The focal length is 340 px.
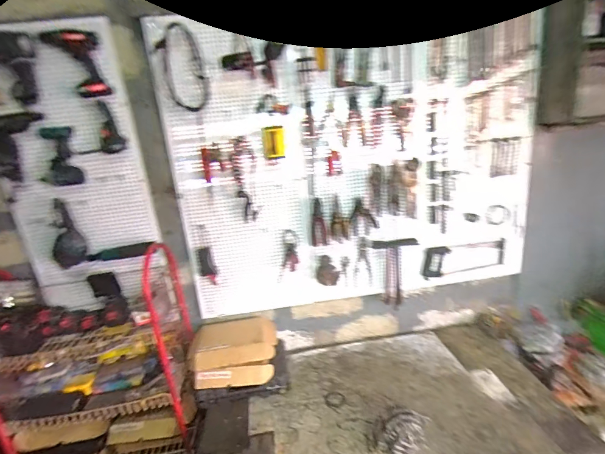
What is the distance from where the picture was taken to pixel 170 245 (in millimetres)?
1453

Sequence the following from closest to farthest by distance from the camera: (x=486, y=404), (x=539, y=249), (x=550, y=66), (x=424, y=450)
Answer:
(x=424, y=450), (x=486, y=404), (x=550, y=66), (x=539, y=249)

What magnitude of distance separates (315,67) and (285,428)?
132.9cm

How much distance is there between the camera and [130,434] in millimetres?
1392

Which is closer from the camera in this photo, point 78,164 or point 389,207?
point 78,164

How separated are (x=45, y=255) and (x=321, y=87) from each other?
1270 millimetres

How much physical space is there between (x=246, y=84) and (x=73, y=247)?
2.912 ft

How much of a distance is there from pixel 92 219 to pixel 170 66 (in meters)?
0.64

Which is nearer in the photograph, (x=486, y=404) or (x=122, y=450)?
(x=486, y=404)

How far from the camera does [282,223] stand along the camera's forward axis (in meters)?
1.44

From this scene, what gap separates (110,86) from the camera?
1.17 metres

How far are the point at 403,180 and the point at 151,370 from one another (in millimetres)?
1329

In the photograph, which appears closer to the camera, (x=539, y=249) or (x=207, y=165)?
(x=207, y=165)

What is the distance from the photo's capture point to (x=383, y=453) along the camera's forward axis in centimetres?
109.9

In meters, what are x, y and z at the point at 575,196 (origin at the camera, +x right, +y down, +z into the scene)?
(1.384, -0.156, 1.721)

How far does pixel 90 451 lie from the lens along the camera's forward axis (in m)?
1.35

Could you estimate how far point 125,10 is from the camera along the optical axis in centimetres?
129.0

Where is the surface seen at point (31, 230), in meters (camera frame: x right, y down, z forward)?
(-1.025, 0.013, 1.283)

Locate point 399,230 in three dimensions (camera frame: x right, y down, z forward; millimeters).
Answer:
(435, 15, 1522)

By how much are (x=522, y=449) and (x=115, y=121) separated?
173.8 centimetres

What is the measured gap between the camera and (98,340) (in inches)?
51.79

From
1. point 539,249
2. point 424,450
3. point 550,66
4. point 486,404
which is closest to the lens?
point 424,450

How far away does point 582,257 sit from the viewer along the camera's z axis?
1801 millimetres
